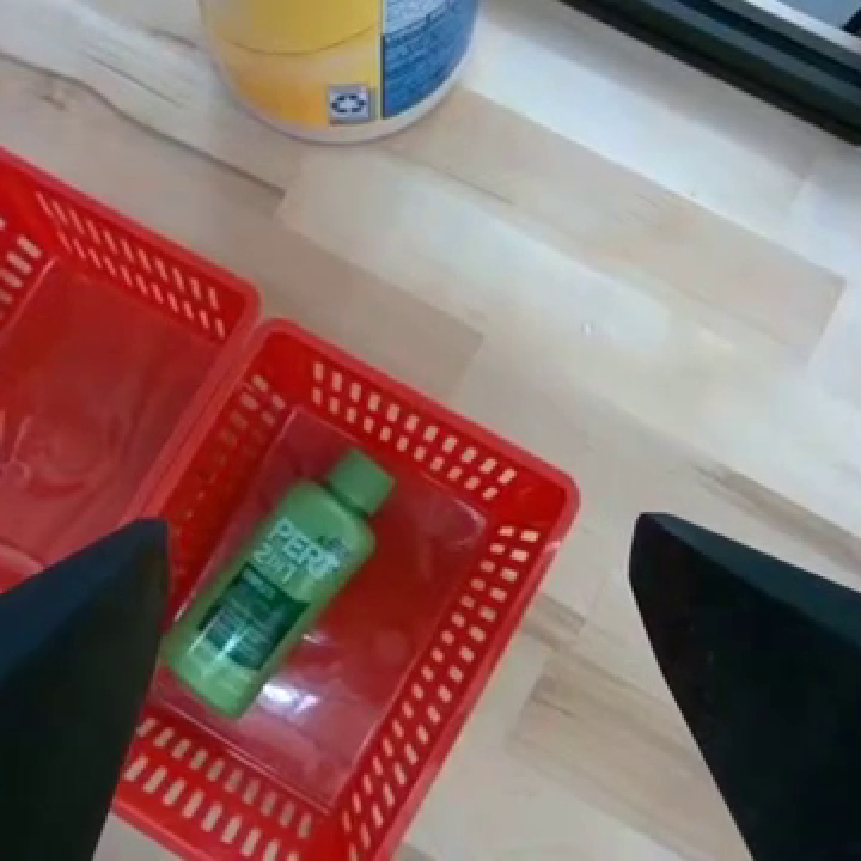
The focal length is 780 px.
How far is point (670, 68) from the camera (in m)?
0.316
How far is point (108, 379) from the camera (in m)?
0.302
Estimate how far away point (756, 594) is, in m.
0.081
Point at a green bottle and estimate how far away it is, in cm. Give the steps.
Position in the image: (245, 620)
Opposite edges: (192, 688), (373, 463)
Size in pixels = √((373 - 192)² + (688 - 463)²) = 289 px
Real size ≈ 9.7 cm
Depth = focal length · real size / size in pixels = 780 · 9.7 / 289 = 26.2 cm
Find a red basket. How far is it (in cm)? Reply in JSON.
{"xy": [49, 343], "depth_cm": 30.5}
